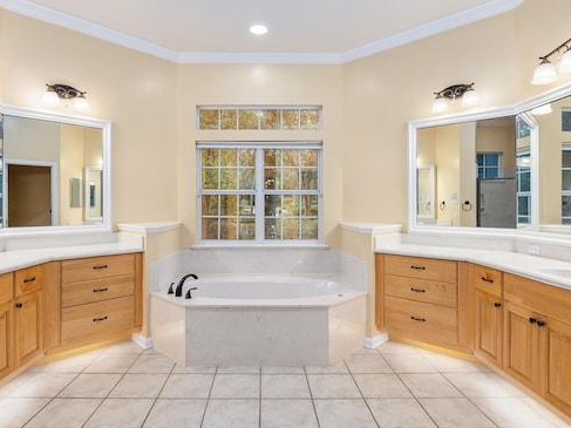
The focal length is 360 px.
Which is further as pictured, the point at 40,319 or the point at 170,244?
the point at 170,244

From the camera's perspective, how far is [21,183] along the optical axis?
2890mm

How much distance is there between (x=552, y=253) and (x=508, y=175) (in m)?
0.71

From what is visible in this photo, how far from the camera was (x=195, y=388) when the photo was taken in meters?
2.50

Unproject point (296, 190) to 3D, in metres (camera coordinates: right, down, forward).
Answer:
(0.11, -0.26, 4.03)

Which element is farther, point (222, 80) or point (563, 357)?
point (222, 80)

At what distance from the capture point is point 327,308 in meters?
2.88

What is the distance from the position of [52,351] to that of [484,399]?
3097 mm

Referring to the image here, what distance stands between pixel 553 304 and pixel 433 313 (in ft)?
3.35

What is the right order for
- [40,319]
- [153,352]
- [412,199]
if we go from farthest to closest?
1. [412,199]
2. [153,352]
3. [40,319]

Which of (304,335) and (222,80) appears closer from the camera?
(304,335)

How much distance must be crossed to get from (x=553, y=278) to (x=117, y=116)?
3.61 metres

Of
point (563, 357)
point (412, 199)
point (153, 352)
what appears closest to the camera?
point (563, 357)

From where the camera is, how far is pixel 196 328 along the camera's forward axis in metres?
2.84

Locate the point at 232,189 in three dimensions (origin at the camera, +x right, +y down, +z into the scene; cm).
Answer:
(-59, -27, 398)

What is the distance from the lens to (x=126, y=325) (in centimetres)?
309

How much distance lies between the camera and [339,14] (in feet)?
10.3

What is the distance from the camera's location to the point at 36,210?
118 inches

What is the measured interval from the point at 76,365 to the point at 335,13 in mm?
3598

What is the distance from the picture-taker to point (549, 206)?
2791 mm

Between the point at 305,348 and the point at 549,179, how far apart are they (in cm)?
220

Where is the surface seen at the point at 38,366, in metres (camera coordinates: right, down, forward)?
(-1.94, 1.19, 2.74)

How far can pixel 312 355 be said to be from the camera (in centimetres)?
288
